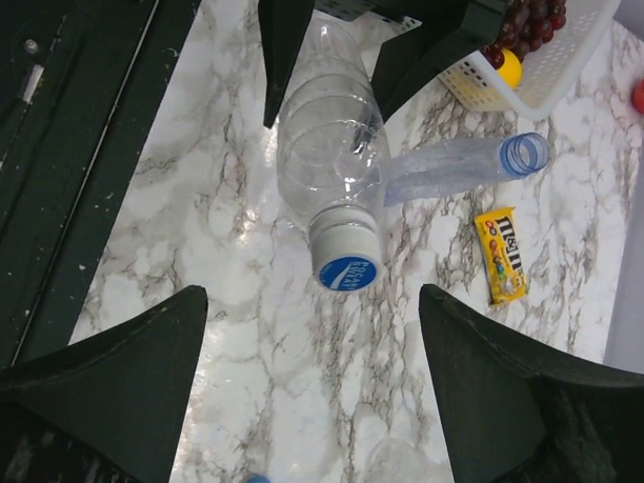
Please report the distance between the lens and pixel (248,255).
roughly 0.437 m

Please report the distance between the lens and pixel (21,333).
roughly 0.365 m

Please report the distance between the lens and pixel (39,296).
roughly 0.372 m

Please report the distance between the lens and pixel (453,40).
roughly 0.200 m

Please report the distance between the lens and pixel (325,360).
roughly 0.463 m

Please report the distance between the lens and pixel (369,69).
roughly 0.497 m

